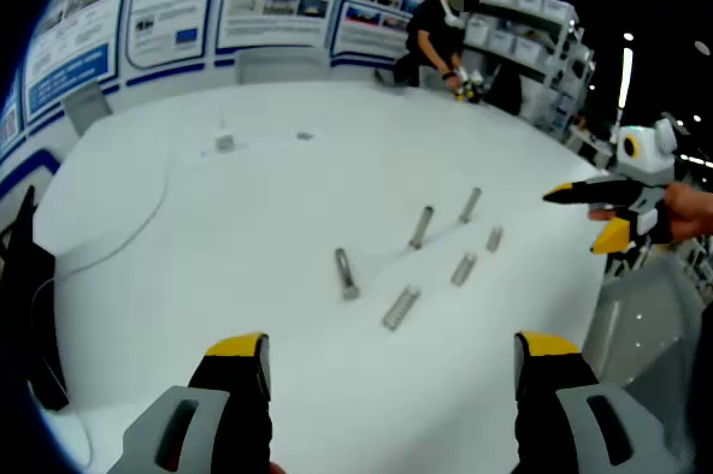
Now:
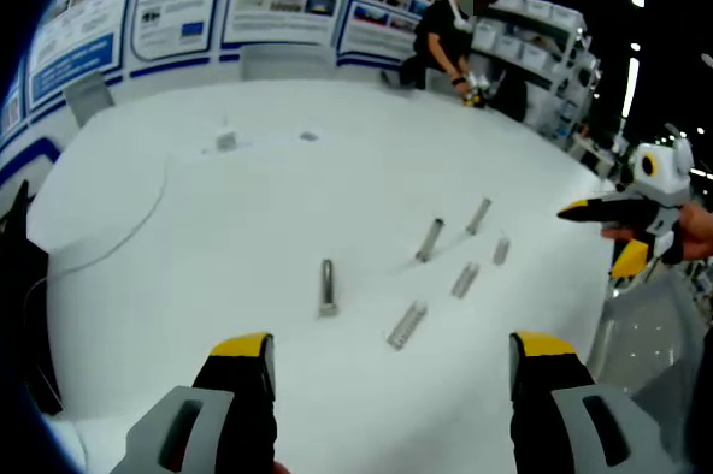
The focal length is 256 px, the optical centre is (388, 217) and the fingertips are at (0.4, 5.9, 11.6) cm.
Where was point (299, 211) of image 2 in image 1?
[297, 206]
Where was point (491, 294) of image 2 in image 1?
[488, 280]
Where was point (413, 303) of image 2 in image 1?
[406, 287]
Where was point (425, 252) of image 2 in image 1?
[418, 239]
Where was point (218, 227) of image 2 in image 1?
[220, 224]
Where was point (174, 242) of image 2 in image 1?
[177, 239]
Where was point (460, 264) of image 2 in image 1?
[457, 253]
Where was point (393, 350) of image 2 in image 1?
[387, 332]
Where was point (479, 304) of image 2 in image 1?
[475, 290]
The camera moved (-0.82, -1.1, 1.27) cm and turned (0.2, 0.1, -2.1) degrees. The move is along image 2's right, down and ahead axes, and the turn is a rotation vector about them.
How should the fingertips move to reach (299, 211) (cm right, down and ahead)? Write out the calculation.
Match in image 1: (297, 206)
Lens distortion: small
With the camera's turn undone = (297, 206) rotated by (-0.2, -0.1, 2.1) degrees = (297, 204)
Disparity in y = 204 - 211 = -7 px, too small to triangulate
Estimated depth ≈ 31.2 cm
Right of the camera ≈ -11.3 cm
Down from the camera ≈ -0.8 cm
Offset = (right, down, depth) - fingertips = (-11.3, -0.8, 31.2) - (0.4, 5.9, 11.6) = (-11.7, -6.7, 19.6) cm
Would the fingertips close on that exact spot? no
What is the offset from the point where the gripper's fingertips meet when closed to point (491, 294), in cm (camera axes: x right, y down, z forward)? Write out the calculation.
Match in image 1: (488, 280)
Lens distortion: too large to triangulate
Estimated depth ≈ 28.4 cm
Right of the camera ≈ 12.6 cm
Down from the camera ≈ 9.3 cm
Offset = (right, down, depth) - fingertips = (12.6, 9.3, 28.4) - (0.4, 5.9, 11.6) = (12.2, 3.4, 16.8) cm
Would the fingertips close on that exact spot? no
